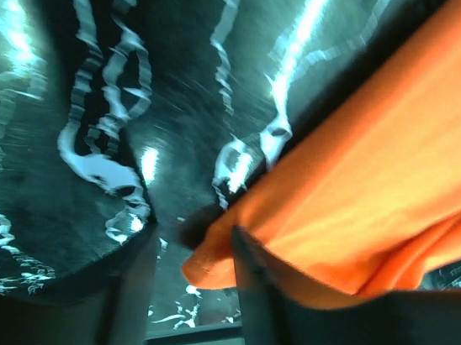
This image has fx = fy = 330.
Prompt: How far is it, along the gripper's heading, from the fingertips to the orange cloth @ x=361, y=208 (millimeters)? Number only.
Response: 10

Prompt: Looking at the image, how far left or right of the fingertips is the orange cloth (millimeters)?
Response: right 79

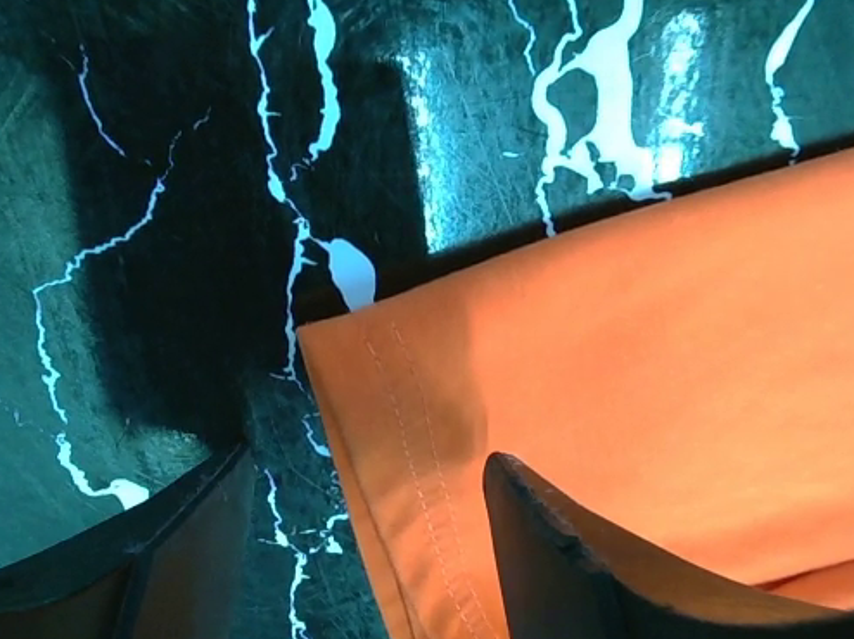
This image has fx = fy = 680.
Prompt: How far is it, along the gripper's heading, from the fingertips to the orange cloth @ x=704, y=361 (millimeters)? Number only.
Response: 23

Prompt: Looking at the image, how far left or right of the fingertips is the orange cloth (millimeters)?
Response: right 78

